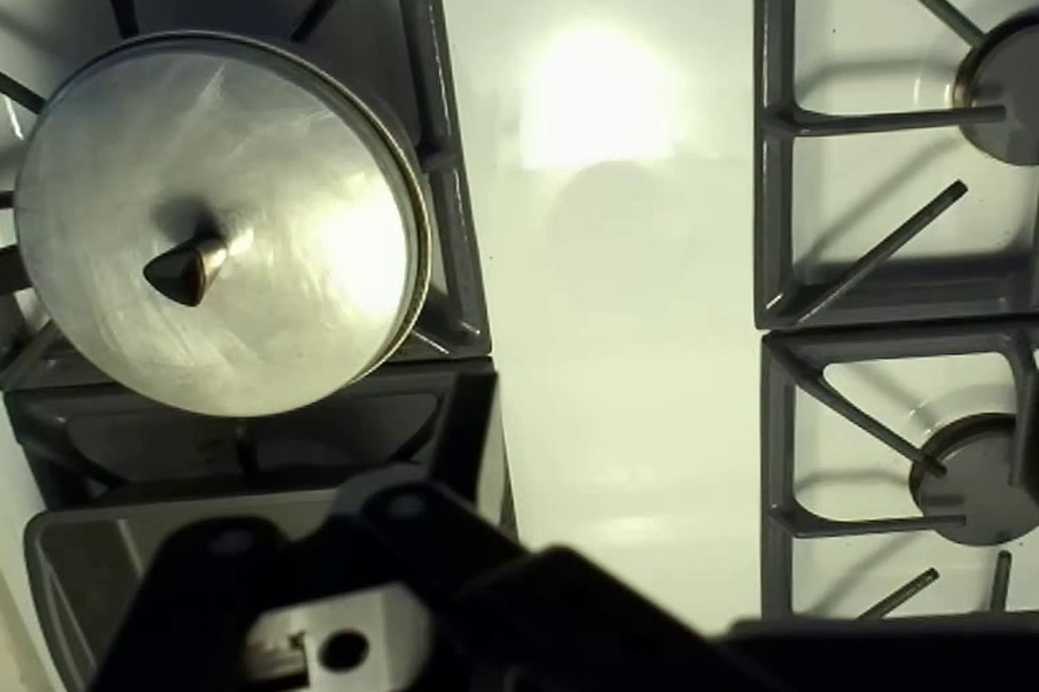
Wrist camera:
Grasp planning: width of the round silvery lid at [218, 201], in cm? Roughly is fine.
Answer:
Roughly 16 centimetres
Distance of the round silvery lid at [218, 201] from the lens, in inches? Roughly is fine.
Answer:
Roughly 15 inches
